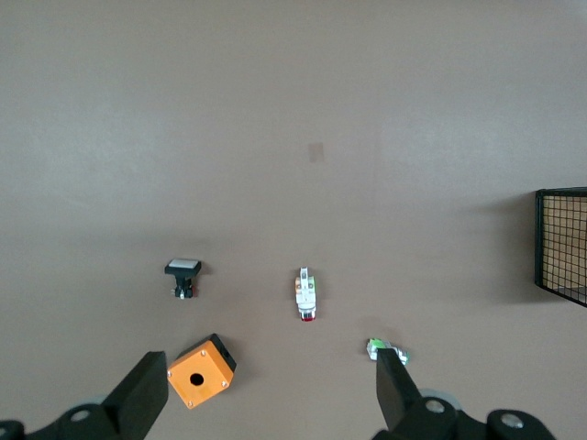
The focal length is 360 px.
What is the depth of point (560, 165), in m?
0.554
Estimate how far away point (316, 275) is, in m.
0.584
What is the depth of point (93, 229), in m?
0.583
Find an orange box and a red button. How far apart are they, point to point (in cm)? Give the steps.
Orange box: at (202, 371), depth ≈ 53.8 cm
Red button: at (308, 319), depth ≈ 56.5 cm
Offset in the image plane ≈ 17.8 cm
Depth offset = 56.5 - 53.8 = 2.7 cm
Total distance = √(offset in the image plane² + depth offset²) = √(17.8² + 2.7²) = 18.0 cm
